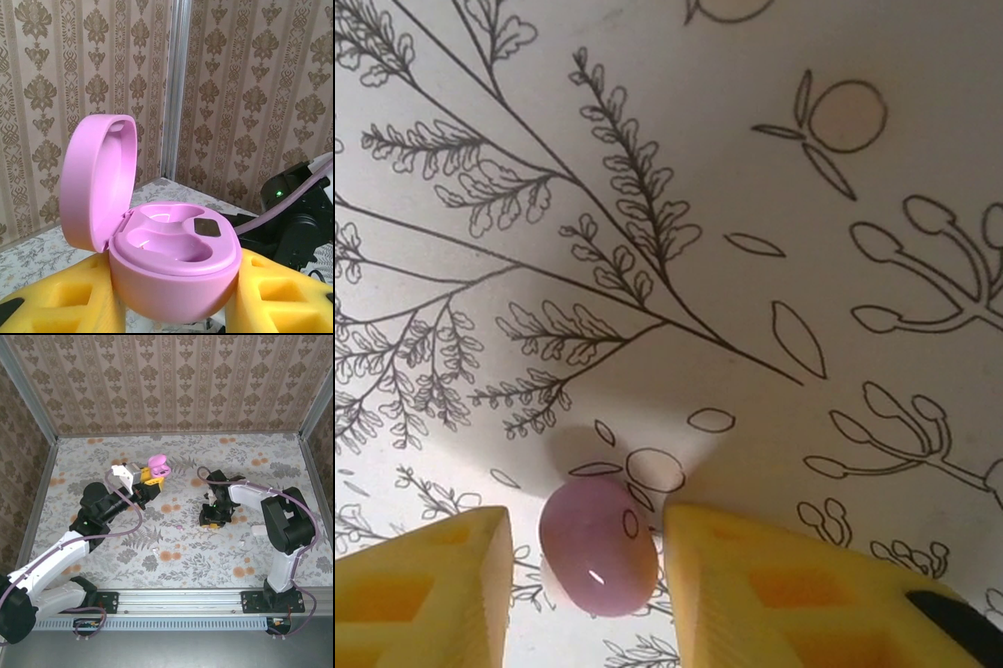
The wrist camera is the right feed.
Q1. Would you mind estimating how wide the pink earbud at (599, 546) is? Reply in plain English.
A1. A gripper closing on the pink earbud at (599, 546) needs an opening of about 17 mm.

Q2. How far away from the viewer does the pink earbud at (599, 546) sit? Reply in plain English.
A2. The photo places the pink earbud at (599, 546) at a depth of 85 mm.

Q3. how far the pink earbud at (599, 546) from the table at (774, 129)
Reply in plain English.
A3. Taking depth into account, the pink earbud at (599, 546) and the table at (774, 129) are 61 mm apart.

